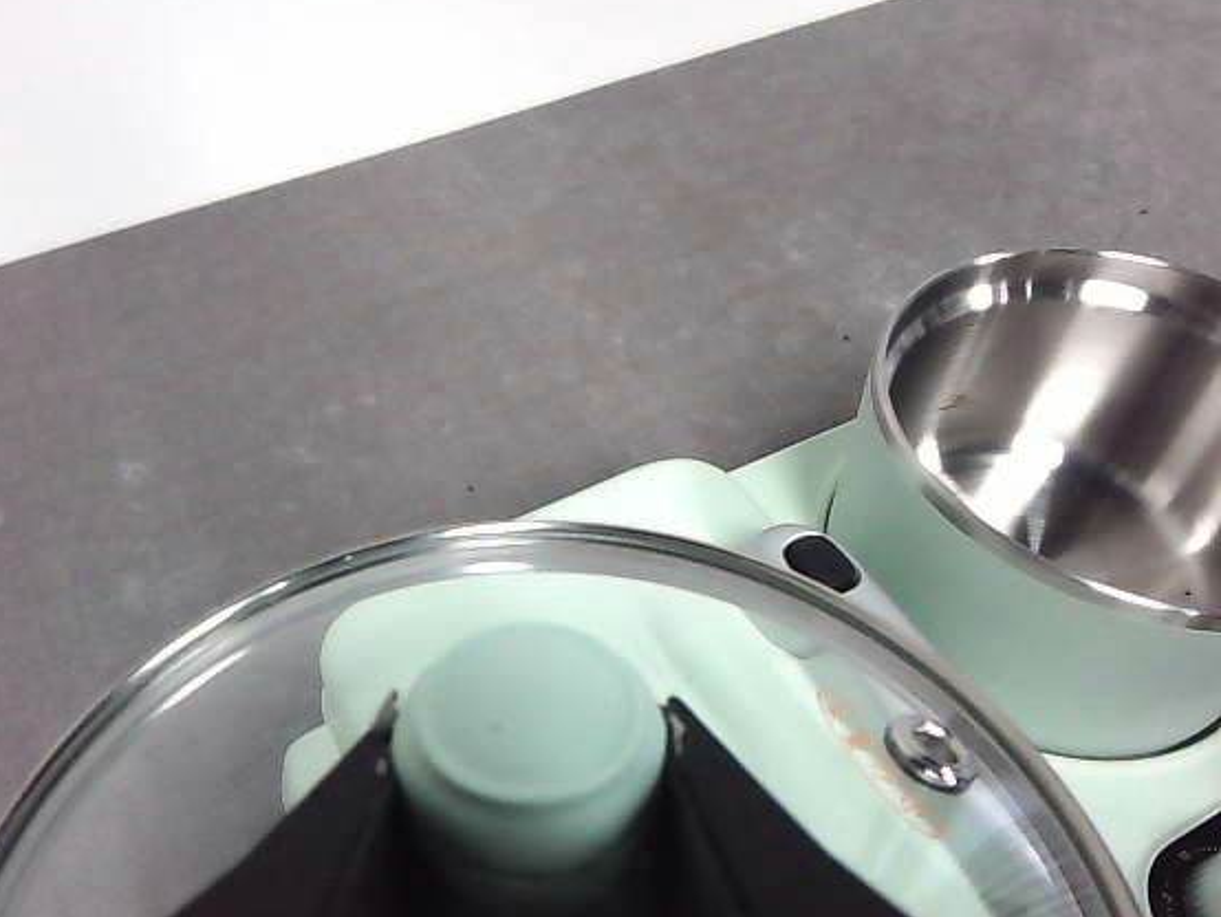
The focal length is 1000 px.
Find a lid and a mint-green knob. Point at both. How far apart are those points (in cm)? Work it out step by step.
Lid: at (909, 779), depth ≈ 16.7 cm
Mint-green knob: at (527, 735), depth ≈ 10.4 cm
Gap across the image ≈ 6.7 cm
Depth gap = 16.7 - 10.4 = 6.3 cm
Distance = sqrt(gap across the image^2 + depth gap^2) = sqrt(6.7^2 + 6.3^2) = 9.2 cm
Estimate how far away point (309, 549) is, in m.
0.460
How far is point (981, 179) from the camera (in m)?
0.628
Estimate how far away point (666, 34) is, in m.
0.704
